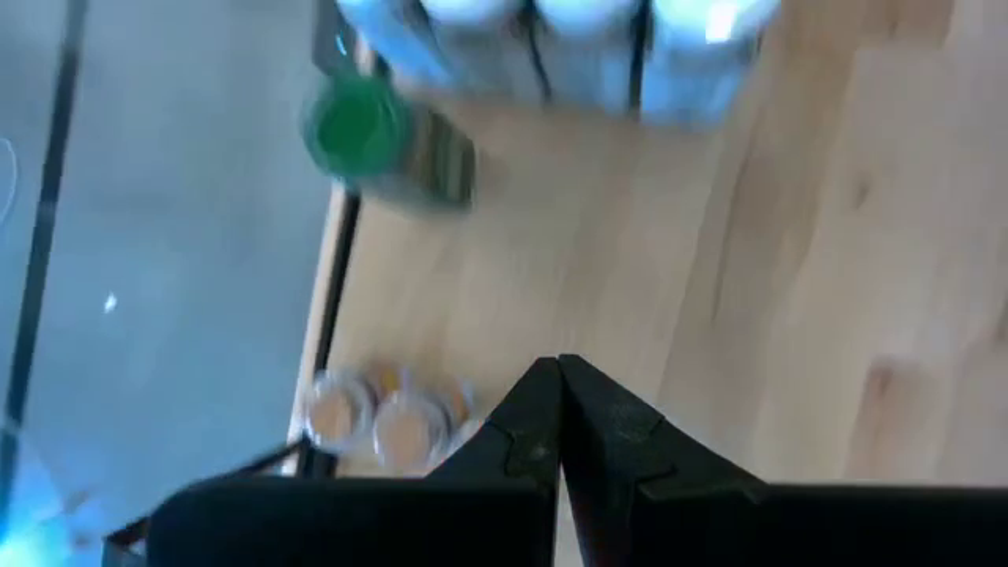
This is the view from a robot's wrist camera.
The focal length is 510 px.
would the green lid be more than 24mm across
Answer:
yes
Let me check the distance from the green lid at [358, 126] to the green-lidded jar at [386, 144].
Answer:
approximately 13mm
